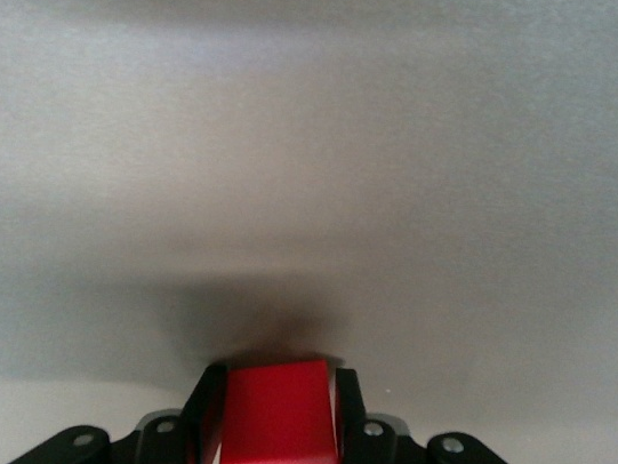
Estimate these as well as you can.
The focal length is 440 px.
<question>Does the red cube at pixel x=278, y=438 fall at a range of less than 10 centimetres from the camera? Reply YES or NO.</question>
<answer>NO</answer>
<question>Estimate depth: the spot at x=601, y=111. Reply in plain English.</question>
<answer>It's 10.4 centimetres away.</answer>
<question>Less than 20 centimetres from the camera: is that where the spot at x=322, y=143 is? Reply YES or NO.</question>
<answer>YES</answer>
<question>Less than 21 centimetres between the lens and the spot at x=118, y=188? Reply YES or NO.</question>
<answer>YES</answer>
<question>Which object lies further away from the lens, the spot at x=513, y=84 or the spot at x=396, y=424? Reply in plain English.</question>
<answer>I'd go with the spot at x=396, y=424.</answer>
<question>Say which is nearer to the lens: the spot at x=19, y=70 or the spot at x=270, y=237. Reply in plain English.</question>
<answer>Closer: the spot at x=19, y=70</answer>
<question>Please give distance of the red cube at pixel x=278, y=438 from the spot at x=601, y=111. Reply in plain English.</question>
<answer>My estimate is 12.2 centimetres.</answer>
